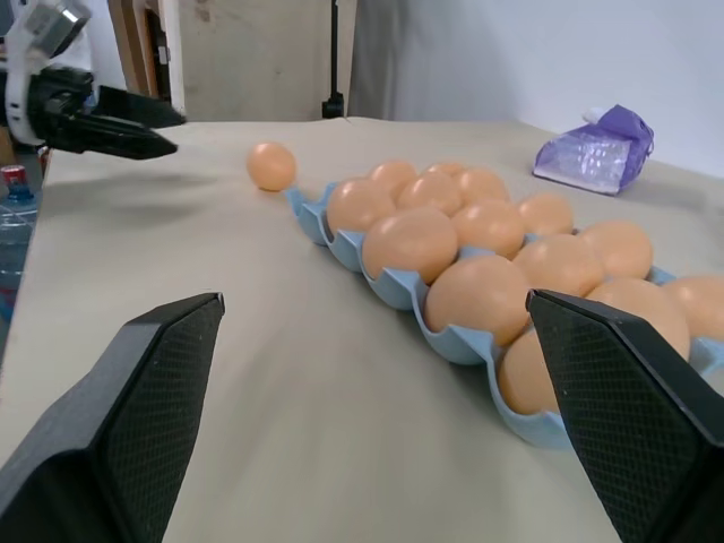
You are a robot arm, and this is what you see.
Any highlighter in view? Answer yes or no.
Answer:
no
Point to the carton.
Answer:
(391, 289)
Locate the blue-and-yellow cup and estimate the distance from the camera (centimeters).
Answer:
I can't find the blue-and-yellow cup in this picture.
